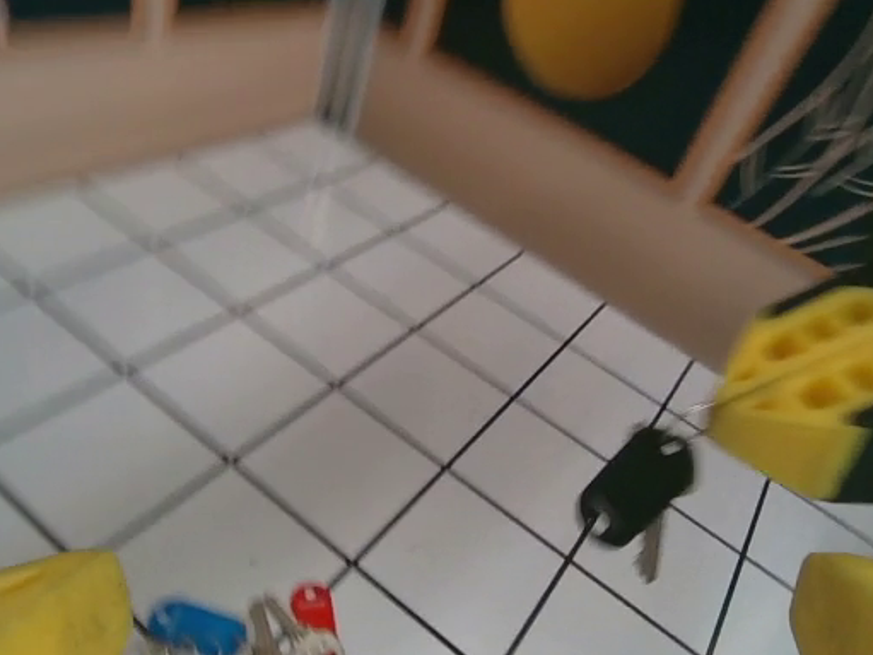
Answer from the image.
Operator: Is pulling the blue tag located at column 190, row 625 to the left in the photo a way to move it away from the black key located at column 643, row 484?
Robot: yes
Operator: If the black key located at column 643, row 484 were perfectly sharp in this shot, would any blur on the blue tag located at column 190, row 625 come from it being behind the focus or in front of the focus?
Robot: behind the focus
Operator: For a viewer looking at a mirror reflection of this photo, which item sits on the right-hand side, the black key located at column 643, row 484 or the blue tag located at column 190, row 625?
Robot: the blue tag
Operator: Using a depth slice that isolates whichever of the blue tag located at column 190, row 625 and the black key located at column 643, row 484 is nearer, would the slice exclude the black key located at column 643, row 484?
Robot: no
